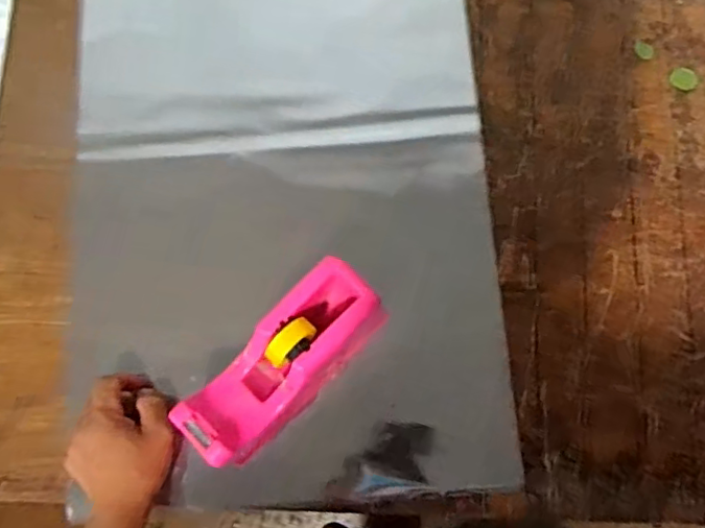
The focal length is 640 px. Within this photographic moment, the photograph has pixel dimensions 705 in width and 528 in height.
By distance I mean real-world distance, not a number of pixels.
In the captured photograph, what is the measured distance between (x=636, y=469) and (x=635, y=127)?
1.129ft

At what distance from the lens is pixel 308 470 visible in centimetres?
132.0

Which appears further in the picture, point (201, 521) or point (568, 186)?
point (201, 521)

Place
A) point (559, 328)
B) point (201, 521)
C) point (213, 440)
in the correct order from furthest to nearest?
1. point (201, 521)
2. point (559, 328)
3. point (213, 440)

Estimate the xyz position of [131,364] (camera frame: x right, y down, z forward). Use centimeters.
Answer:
(-21.6, 9.8, 63.7)

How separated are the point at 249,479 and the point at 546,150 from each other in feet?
3.211

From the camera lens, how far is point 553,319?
0.621 metres

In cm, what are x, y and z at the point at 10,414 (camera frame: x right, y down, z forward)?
(-32.5, 14.4, 62.7)

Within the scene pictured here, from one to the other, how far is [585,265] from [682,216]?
11.3cm

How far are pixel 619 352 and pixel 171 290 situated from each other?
0.464 meters

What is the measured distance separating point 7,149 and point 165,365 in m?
0.284

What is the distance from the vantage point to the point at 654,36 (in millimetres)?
682

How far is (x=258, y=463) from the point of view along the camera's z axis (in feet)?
4.364

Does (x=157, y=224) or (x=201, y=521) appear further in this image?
(x=201, y=521)

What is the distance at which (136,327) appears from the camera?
682mm

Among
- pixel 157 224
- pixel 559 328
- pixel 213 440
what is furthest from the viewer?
pixel 157 224

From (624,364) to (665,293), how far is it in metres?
0.084

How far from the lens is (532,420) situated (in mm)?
600

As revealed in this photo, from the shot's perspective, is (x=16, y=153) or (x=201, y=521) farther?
(x=201, y=521)

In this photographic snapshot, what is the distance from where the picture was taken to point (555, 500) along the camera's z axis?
58.1 cm

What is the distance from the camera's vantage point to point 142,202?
66.6 centimetres

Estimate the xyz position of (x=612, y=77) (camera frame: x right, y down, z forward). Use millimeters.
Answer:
(278, -200, 676)

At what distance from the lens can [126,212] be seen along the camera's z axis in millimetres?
661
